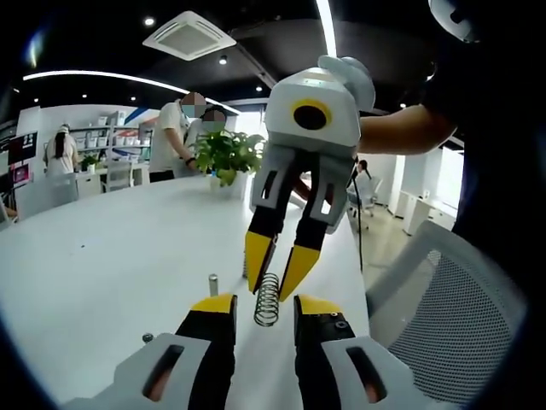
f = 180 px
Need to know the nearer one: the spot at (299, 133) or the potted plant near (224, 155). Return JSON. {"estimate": "spot at (299, 133)"}
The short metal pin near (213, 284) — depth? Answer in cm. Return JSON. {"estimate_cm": 20.1}
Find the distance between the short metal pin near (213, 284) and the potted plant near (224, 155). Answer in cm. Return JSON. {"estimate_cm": 62.4}
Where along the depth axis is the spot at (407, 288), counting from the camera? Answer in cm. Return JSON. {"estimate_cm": 20.0}
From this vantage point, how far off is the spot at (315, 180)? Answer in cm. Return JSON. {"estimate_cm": 14.8}
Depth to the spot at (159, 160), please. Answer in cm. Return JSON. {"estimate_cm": 119.5}
